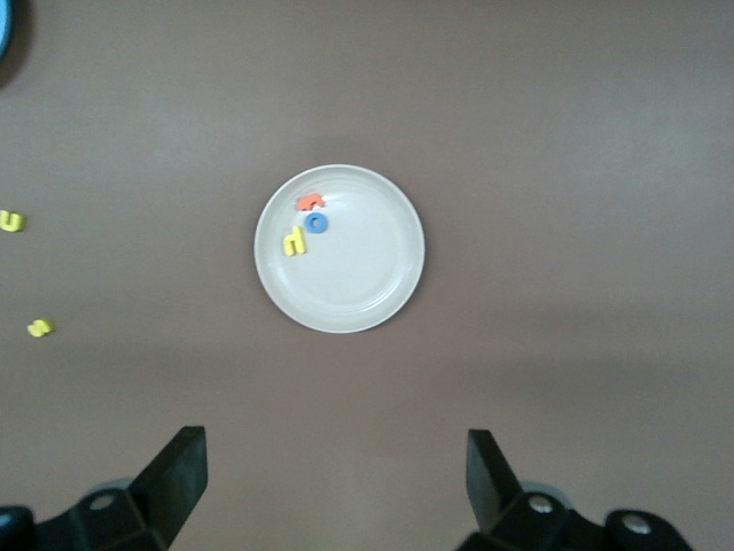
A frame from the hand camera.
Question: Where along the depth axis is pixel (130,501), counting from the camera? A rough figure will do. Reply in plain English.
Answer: 11cm.

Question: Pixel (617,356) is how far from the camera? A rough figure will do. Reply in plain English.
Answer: 55cm, roughly.

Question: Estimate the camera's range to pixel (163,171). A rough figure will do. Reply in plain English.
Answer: Close to 54cm.

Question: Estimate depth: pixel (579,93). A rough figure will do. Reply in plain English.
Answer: About 50cm.

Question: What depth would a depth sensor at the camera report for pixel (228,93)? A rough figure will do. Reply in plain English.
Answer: Maybe 52cm.

